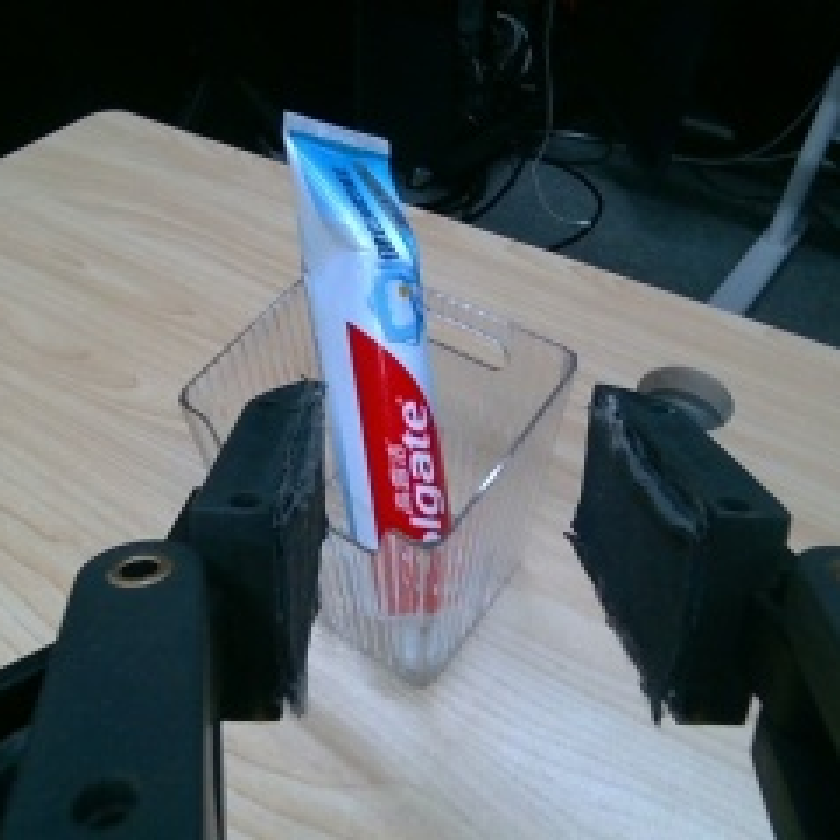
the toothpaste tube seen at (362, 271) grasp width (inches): 1.5
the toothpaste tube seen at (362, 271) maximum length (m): 0.175
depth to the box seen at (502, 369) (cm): 28.0
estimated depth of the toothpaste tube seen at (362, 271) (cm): 26.4
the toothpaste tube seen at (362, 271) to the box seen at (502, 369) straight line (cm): 6.2
